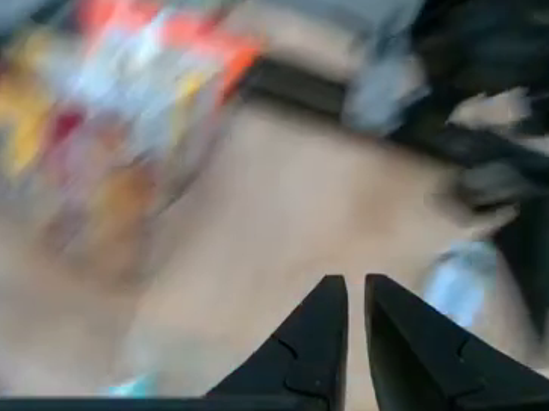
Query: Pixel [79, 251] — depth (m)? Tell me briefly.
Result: It's about 0.359 meters away.
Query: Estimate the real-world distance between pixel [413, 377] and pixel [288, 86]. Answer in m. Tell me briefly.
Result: 0.452 meters
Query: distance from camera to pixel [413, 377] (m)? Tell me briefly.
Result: Estimated at 0.070 meters.
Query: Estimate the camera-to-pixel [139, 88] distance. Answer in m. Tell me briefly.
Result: About 0.300 meters.
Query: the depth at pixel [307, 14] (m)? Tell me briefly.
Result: About 0.575 meters.
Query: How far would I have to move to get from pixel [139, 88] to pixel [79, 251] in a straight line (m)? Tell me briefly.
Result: Looks like 0.133 meters.
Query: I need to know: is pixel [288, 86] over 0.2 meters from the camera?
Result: Yes
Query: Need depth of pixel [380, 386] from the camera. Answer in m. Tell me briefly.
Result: Roughly 0.090 meters from the viewpoint.
